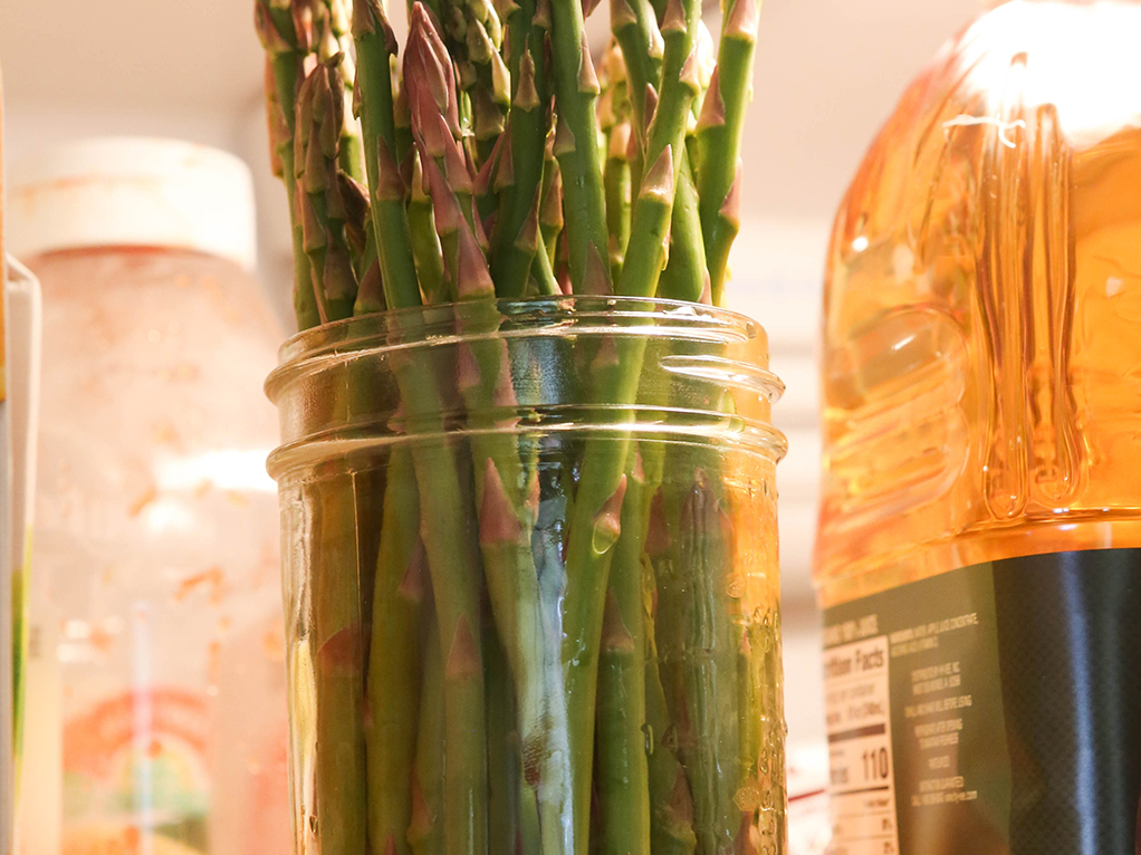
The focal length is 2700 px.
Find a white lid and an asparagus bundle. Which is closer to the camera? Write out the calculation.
White lid: at (131, 199), depth ~ 53.5 cm
Asparagus bundle: at (529, 584), depth ~ 39.8 cm
Compare the depths: 39.8 < 53.5
Answer: asparagus bundle
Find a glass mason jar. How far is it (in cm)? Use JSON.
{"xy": [543, 854], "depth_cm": 39.4}
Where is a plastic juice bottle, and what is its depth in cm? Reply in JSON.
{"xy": [153, 751], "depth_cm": 51.2}
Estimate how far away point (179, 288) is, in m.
0.548
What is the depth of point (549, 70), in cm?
42.3
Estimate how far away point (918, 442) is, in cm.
51.1
